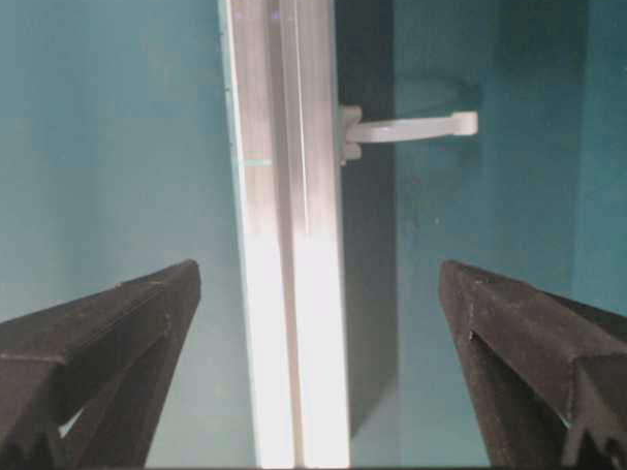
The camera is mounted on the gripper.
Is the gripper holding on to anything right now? No, the gripper's fingers are apart with nothing held between them.
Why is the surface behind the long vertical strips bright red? It isn't red; the surface behind the strips is a teal or blue-green colour.
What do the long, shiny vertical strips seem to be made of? They look like they are made of metal, possibly aluminium.
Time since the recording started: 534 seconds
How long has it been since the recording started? It has been 534 seconds since the recording started.
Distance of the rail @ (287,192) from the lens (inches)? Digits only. 7.9
